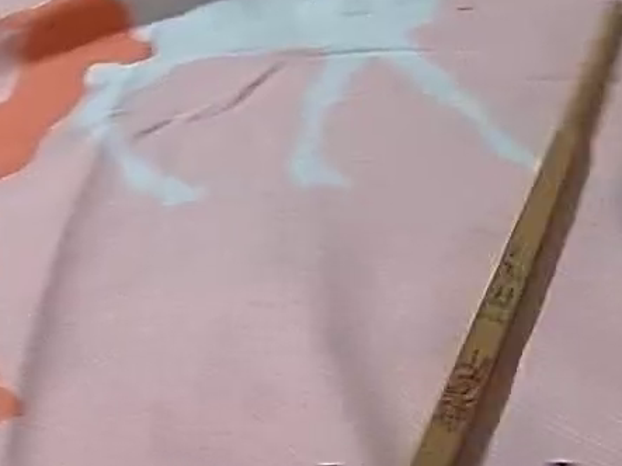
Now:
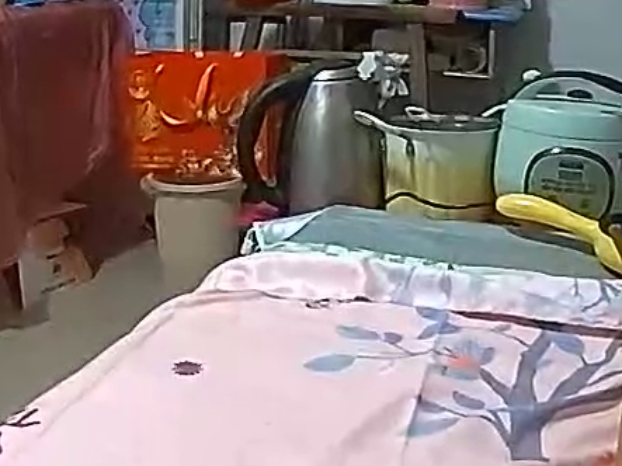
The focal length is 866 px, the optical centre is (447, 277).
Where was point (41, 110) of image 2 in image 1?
out of view
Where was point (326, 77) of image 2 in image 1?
out of view
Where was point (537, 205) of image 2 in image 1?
out of view
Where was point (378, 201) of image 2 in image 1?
out of view
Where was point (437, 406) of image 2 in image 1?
out of view
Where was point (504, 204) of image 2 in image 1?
out of view
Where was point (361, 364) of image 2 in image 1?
out of view
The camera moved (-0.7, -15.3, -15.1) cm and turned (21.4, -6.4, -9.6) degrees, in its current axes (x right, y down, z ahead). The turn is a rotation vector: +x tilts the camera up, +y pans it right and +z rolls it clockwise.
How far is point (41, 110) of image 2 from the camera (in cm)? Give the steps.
Match in image 1: out of view, so can't triangulate
Estimated depth ≈ 188.1 cm
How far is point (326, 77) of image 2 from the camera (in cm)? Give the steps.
Match in image 1: out of view, so can't triangulate
Estimated depth ≈ 119.8 cm
